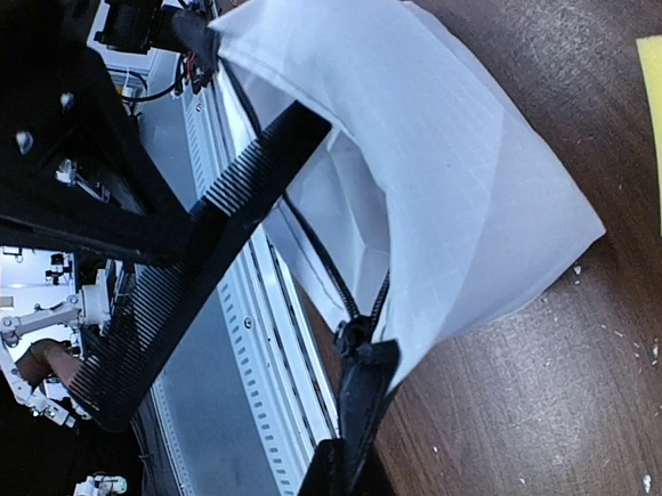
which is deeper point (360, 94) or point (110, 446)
Looks like point (110, 446).

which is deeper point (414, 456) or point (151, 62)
Looks like point (151, 62).

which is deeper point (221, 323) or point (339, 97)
Looks like point (221, 323).

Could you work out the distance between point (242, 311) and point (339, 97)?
About 11.3 inches, straight-line.

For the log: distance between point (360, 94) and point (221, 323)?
About 13.5 inches, straight-line.

